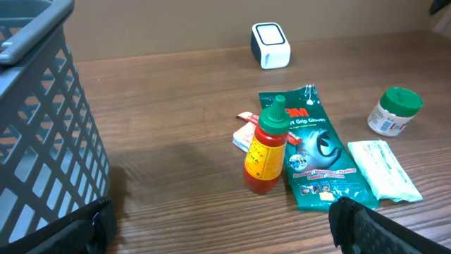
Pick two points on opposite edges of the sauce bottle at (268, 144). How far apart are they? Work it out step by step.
Real span ≈ 4.7 cm
Endpoints: (252, 140), (285, 148)
Apparent span = √((285 - 252)² + (148 - 140)²) = 34 px
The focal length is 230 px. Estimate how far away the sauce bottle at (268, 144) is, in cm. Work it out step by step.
Depth = focal length · real span / apparent span = 230 · 4.7 / 34 = 31.8 cm
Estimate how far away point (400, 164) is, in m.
0.43
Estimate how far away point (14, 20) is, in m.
0.25
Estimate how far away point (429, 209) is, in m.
0.37
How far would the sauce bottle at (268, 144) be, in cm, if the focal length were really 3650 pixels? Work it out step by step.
Depth = focal length · real span / apparent span = 3650 · 4.7 / 34 = 504.6 cm
